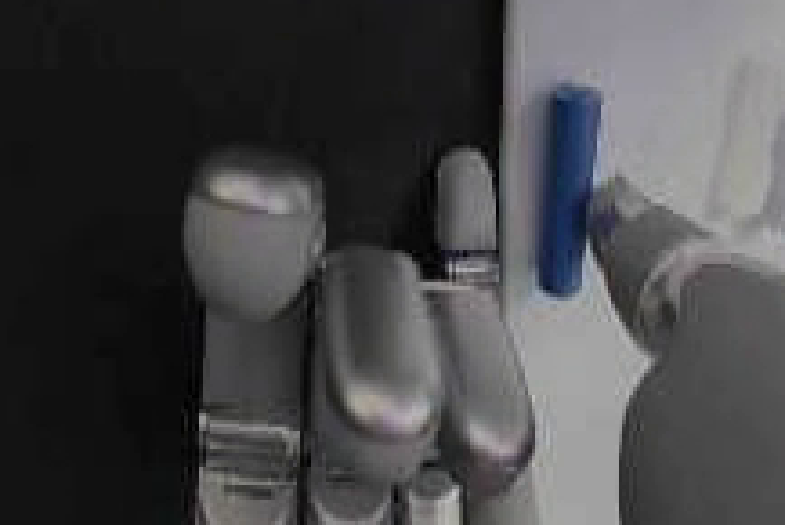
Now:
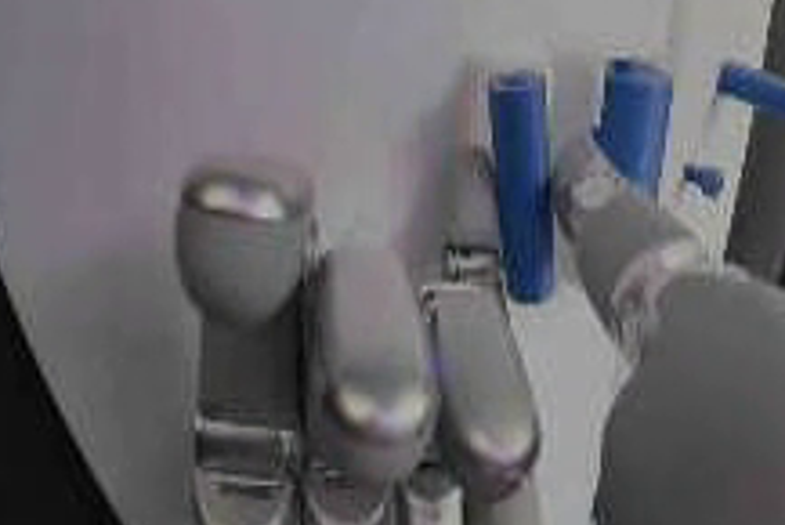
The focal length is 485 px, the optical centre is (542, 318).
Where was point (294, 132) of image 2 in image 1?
[671, 48]
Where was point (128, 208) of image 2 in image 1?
[586, 52]
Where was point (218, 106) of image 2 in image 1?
[643, 14]
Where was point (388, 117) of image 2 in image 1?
[712, 60]
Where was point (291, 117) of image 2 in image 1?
[672, 38]
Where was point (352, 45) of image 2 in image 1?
[706, 8]
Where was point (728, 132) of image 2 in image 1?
out of view
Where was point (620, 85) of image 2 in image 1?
out of view
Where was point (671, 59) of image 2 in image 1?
out of view
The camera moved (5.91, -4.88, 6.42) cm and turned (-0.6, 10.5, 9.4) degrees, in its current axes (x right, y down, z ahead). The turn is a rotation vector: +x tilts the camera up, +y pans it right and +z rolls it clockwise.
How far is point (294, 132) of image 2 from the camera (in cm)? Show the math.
Match in image 1: (671, 48)
Lens distortion: too large to triangulate
Depth by eye: about 9.8 cm
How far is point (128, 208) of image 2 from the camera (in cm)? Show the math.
Match in image 1: (586, 52)
Lens distortion: too large to triangulate
Depth by eye: about 7.4 cm
